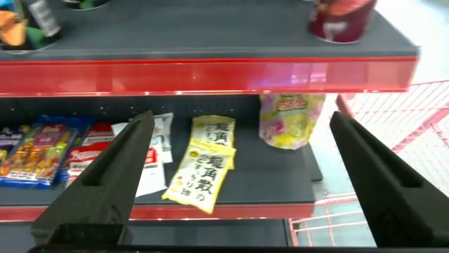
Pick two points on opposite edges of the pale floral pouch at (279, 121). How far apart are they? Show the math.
True size ≈ 15.4 cm
Opposite edges: (259, 121), (317, 121)
Apparent size = 317 − 259 = 58 px
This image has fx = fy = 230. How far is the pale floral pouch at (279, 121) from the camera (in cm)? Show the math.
Distance from the camera = focal length × true size ÷ apparent size = 230 × 15.4 ÷ 58 = 61.1 cm
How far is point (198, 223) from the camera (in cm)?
91.2
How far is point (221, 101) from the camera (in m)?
0.699
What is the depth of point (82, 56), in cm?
25.2
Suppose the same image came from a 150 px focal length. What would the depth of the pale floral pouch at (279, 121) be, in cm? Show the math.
Distance from the camera = focal length × true size ÷ apparent size = 150 × 15.4 ÷ 58 = 39.8 cm
